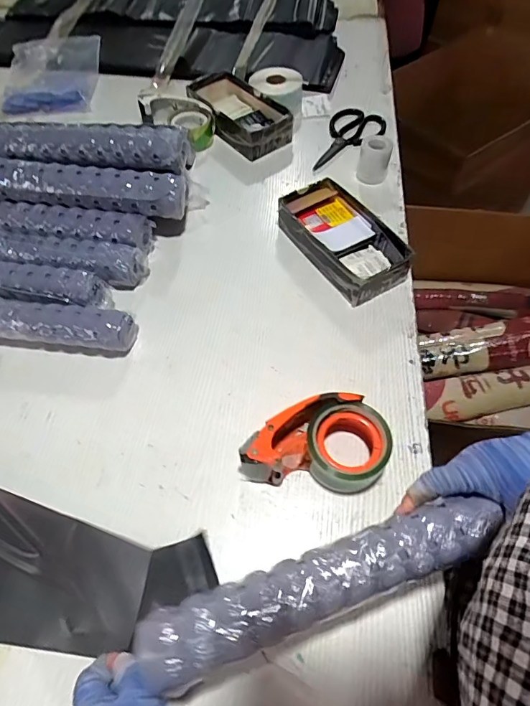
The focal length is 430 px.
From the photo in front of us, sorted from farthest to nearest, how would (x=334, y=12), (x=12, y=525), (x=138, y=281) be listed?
(x=334, y=12) > (x=138, y=281) > (x=12, y=525)

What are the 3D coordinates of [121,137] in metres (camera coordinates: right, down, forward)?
(-0.222, -0.333, 0.665)

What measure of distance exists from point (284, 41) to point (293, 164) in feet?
1.453

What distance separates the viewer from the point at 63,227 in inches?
25.98

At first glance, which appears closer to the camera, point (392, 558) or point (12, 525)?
point (392, 558)

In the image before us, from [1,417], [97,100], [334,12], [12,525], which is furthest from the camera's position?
[334,12]

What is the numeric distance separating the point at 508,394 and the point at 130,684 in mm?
959

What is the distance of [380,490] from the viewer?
490 millimetres

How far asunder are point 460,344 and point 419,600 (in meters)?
0.768

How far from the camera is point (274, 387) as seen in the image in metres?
0.569

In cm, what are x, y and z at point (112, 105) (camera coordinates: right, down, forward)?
(-34.7, -56.4, 98.2)

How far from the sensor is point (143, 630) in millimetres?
346

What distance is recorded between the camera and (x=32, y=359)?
1.949ft

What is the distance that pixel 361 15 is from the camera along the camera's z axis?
3.605ft

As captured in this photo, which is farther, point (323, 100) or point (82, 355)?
point (323, 100)

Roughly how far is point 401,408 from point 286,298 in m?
0.227

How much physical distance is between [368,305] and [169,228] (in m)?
0.343

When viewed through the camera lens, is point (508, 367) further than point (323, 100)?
Yes

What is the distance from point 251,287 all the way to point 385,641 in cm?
46.5

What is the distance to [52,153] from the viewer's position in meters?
0.685

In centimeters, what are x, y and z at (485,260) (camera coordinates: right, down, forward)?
(56.2, -23.7, 109.7)

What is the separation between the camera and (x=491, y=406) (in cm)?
100.6

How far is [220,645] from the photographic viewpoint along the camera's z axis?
1.081ft
